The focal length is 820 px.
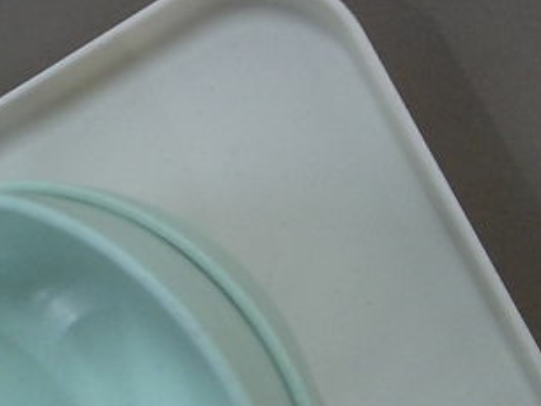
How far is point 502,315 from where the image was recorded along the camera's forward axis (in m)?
0.22

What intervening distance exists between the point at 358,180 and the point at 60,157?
0.288ft

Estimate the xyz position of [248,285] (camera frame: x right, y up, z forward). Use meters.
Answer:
(-0.006, -0.023, 0.230)

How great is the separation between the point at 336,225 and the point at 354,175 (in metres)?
0.01

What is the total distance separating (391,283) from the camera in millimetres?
226

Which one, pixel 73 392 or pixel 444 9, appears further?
pixel 73 392

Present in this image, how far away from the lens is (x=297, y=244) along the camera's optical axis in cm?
23.0

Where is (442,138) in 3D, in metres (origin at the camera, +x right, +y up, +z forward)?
(0.045, 0.017, 0.220)

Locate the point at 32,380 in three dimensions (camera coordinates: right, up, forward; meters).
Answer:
(-0.069, -0.052, 0.236)

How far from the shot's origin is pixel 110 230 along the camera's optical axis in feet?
0.71

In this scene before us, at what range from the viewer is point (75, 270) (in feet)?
0.74

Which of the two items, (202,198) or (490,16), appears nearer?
(490,16)

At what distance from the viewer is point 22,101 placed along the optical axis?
0.23 metres

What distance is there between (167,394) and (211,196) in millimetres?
56

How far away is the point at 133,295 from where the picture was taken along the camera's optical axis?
22.6 centimetres

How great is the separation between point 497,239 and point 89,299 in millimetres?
111

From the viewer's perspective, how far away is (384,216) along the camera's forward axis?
22.4 centimetres

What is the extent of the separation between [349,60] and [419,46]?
18 mm

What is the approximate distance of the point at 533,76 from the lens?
0.21 metres

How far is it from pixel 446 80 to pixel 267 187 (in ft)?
0.18
